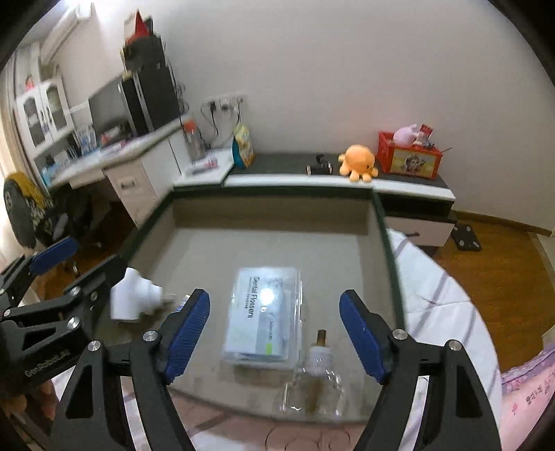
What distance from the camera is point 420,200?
822mm

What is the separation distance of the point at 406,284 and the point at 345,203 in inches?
4.63

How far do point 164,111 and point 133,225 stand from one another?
43.24 inches

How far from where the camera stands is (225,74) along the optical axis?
896 mm

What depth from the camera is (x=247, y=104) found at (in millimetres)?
1017

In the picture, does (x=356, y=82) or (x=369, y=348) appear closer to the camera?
(x=369, y=348)

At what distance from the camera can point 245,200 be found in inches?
10.54

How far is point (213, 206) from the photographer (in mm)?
281

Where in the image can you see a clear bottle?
(316, 378)

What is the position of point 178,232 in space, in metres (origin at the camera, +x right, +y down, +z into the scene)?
(-0.138, -0.008, 0.293)

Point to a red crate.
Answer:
[409, 156]

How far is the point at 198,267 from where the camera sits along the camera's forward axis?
0.241 meters

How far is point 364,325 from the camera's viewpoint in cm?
8.1

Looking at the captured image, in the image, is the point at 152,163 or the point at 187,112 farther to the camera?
the point at 187,112

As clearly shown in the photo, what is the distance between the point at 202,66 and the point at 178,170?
2.082ft

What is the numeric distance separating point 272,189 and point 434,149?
1074 millimetres

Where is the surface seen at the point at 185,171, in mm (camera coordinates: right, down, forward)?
(-491, -371, 1090)

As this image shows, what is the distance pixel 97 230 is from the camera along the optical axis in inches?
63.81

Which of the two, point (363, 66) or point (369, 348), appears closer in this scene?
point (369, 348)

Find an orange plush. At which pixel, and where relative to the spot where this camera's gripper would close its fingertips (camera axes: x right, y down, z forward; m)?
(359,161), offset (0.379, -0.370, 0.717)
